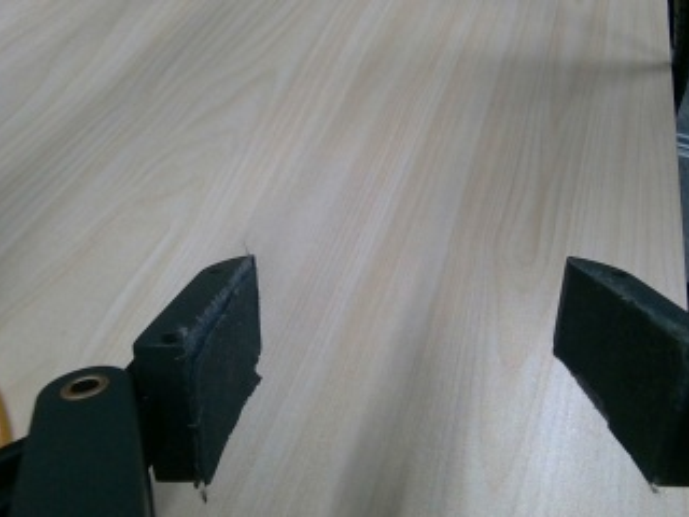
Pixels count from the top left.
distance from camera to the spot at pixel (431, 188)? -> Roughly 9 in from the viewpoint.
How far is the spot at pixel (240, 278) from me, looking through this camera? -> That's 4 in.
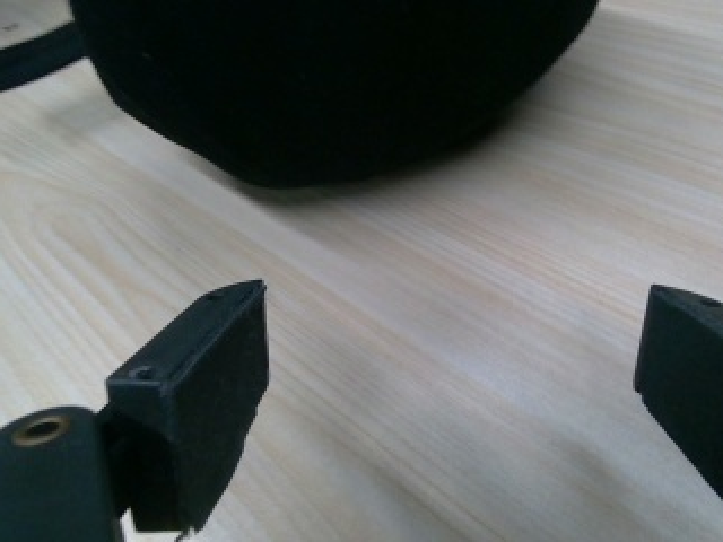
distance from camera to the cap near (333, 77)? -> Roughly 5 in from the viewpoint.
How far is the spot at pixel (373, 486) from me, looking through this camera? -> That's 5 in.
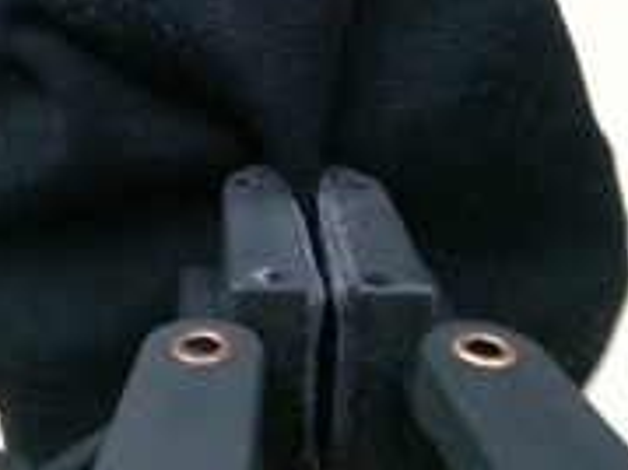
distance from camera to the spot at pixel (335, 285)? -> Roughly 3 in from the viewpoint.
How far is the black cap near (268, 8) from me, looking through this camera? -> That's 4 in.
